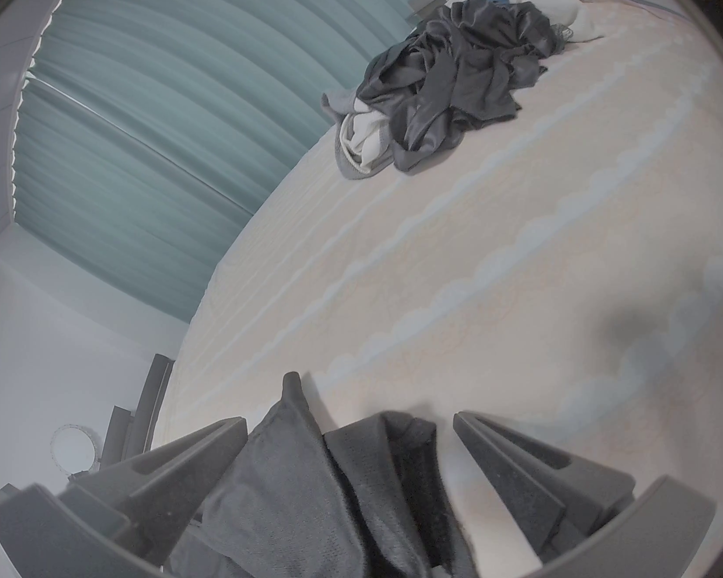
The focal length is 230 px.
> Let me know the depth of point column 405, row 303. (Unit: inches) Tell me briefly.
Point column 405, row 303 lies at roughly 5.6 in from the camera.
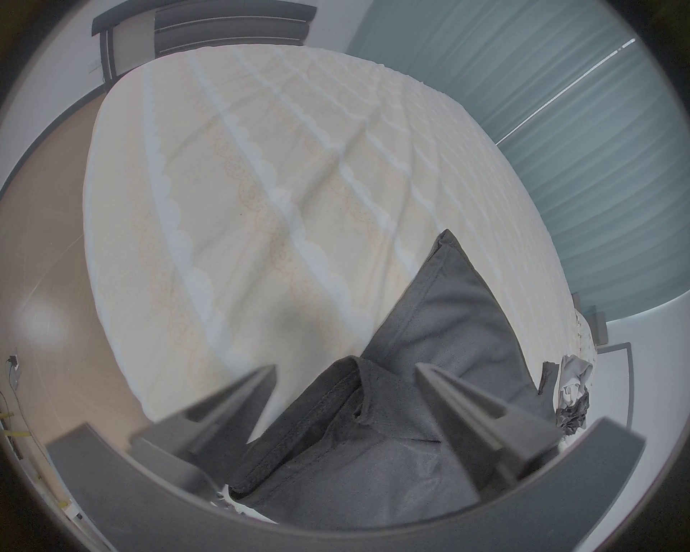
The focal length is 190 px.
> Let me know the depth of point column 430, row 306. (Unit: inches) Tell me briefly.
Point column 430, row 306 lies at roughly 6.0 in from the camera.
